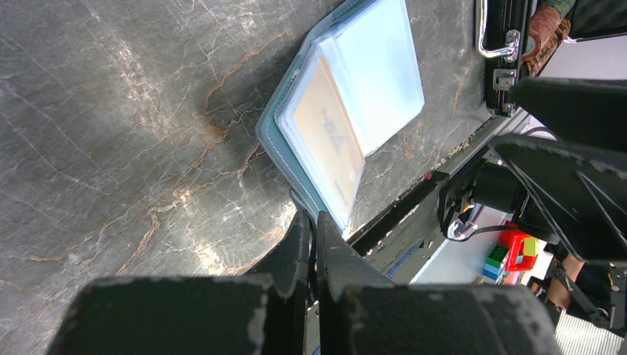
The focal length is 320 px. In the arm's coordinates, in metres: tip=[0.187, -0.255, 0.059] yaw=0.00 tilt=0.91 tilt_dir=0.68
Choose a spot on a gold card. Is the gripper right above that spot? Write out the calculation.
Gold card: pixel (321, 116)
Going straight down, the gripper lands at: (249, 187)
Gap right in the image: about 0.032 m
Gap up in the image: about 0.040 m
Image right, in the arm's axes = (cos(yaw), sin(yaw)) = (cos(0.00), sin(0.00)) = (1.000, 0.000)
Image up, in the arm's axes = (-sin(yaw), cos(yaw)) = (0.000, 1.000)
Move = gap right * image right + gap up * image up = 0.032 * (1.000, 0.000) + 0.040 * (0.000, 1.000) = (0.032, 0.040) m
New position = tip + move = (0.187, -0.255) + (0.032, 0.040) = (0.219, -0.215) m
Length of the move = sqrt(0.032^2 + 0.040^2) = 0.051 m
Lined up (within 0.02 m)? 0.051 >= 0.02, so no
